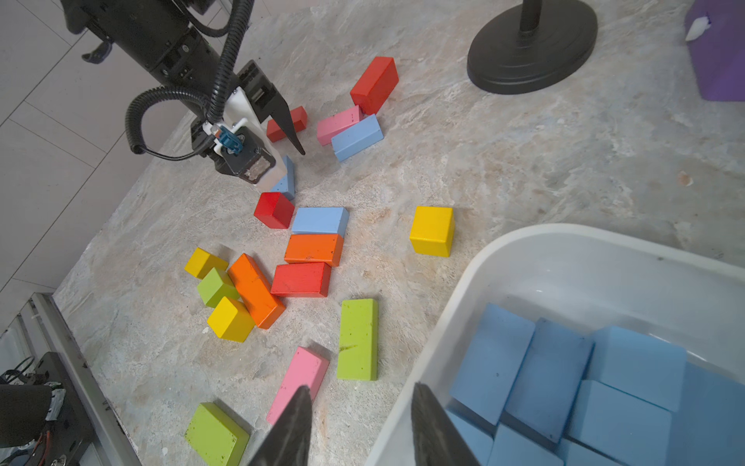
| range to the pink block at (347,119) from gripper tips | 31.6 cm |
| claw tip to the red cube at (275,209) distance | 24.5 cm |
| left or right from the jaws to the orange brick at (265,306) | left |
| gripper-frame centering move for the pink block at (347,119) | 2.1 cm left, then 7.5 cm up |
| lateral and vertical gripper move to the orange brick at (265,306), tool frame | 10.1 cm left, then 8.4 cm down |
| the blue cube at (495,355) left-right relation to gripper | right |
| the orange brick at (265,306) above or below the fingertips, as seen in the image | above |
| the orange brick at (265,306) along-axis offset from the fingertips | 15.2 cm |
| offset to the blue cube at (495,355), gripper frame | 8.2 cm right, then 4.0 cm down, then 5.5 cm forward |
